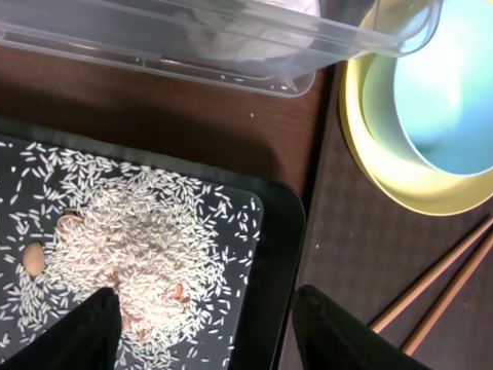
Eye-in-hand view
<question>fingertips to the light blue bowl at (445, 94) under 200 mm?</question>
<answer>no</answer>
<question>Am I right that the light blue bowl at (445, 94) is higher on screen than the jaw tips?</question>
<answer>yes</answer>
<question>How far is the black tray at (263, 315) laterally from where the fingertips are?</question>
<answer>right by 43 mm</answer>
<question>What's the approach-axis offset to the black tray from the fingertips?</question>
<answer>99 mm</answer>
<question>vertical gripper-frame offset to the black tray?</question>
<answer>down by 111 mm</answer>
